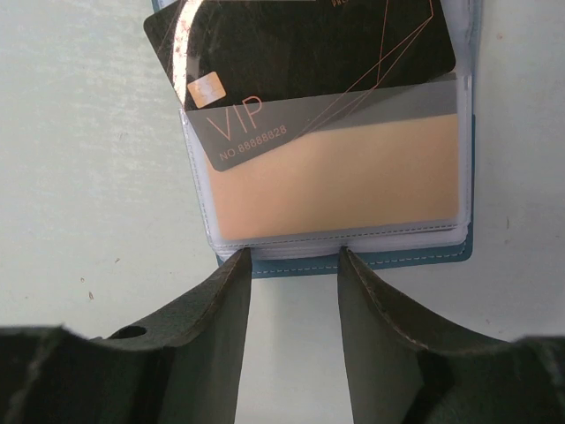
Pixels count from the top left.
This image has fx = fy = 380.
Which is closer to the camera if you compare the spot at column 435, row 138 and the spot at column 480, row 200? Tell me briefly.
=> the spot at column 435, row 138
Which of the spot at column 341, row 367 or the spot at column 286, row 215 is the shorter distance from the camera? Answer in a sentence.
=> The spot at column 286, row 215 sits closer.
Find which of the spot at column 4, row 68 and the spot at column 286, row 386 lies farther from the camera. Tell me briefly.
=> Farther: the spot at column 286, row 386
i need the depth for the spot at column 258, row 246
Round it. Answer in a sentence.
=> The depth is 6 inches.
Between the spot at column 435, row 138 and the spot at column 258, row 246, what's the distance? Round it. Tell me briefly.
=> Just about 3 inches.
